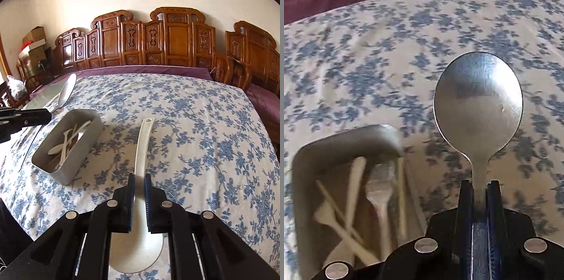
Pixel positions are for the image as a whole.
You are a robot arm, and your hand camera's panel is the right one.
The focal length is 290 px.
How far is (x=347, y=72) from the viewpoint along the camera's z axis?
45.5cm

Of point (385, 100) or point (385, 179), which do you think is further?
point (385, 100)

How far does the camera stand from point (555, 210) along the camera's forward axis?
0.908 ft

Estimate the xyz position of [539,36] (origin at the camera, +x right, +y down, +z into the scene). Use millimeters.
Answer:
(202, -186, 463)

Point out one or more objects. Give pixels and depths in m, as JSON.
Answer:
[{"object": "grey utensil box", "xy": [312, 155], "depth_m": 0.309}, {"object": "steel spoon", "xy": [478, 99], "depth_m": 0.135}]

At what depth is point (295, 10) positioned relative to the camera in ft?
2.989

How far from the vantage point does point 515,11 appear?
52.4cm

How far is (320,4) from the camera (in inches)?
35.34

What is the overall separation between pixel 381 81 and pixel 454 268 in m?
0.380

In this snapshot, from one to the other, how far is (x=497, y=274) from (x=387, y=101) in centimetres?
34.5

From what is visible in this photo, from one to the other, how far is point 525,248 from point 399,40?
0.471 metres

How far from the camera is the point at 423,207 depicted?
0.992ft

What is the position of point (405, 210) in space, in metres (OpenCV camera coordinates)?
(-0.021, 0.075, 0.299)

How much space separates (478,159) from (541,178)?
0.661 ft

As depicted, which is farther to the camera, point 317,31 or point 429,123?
point 317,31

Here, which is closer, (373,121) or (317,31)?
(373,121)

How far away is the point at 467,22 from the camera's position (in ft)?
1.667

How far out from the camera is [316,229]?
0.290 m
